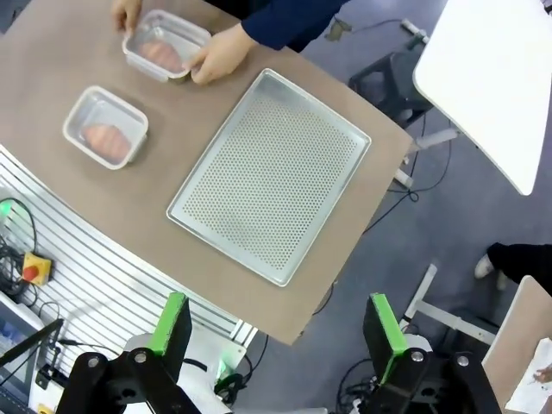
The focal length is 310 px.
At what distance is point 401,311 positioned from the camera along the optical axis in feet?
5.61

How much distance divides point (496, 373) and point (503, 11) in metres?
1.49

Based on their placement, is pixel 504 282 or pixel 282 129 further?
pixel 504 282

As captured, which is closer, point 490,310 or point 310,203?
point 310,203

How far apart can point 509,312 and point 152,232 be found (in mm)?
1274

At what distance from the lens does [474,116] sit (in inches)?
30.62

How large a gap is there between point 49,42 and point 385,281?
1.87 metres

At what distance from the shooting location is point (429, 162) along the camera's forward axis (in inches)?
67.90

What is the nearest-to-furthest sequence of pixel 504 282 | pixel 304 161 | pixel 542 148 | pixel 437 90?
1. pixel 304 161
2. pixel 437 90
3. pixel 504 282
4. pixel 542 148

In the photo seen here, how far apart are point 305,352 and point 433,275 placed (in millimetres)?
883

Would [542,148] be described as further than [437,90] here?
Yes

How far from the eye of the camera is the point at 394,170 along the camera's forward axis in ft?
2.39

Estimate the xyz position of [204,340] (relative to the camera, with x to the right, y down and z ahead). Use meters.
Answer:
(-0.185, 0.328, 0.747)

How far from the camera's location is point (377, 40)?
1671 mm

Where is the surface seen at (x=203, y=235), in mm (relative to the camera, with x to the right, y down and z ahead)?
(-156, 49, 659)

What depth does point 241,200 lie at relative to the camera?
671mm

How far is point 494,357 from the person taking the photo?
92.2 centimetres

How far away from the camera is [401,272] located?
1707 millimetres

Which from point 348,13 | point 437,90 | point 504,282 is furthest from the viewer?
point 504,282

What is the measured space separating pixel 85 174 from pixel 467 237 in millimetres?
2066

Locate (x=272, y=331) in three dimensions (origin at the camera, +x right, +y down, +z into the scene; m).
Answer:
(-0.010, 0.273, 0.685)

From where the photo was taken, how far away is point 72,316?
0.73 m

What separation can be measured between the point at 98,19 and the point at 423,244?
1.88m
